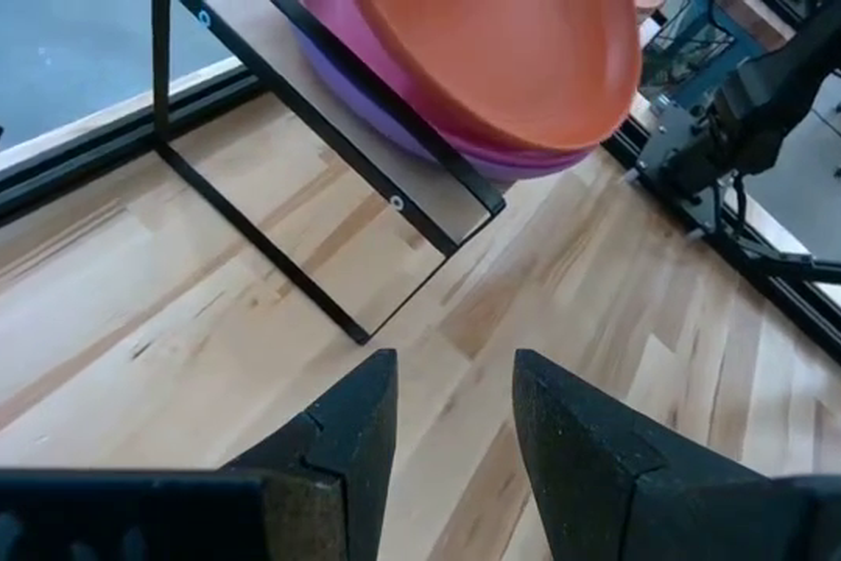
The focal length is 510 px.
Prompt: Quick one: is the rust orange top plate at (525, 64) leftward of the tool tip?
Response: No

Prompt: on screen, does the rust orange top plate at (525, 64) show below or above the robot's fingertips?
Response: Above

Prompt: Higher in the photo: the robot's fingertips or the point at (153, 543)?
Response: The robot's fingertips

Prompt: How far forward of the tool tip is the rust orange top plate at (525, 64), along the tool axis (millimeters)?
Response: 197

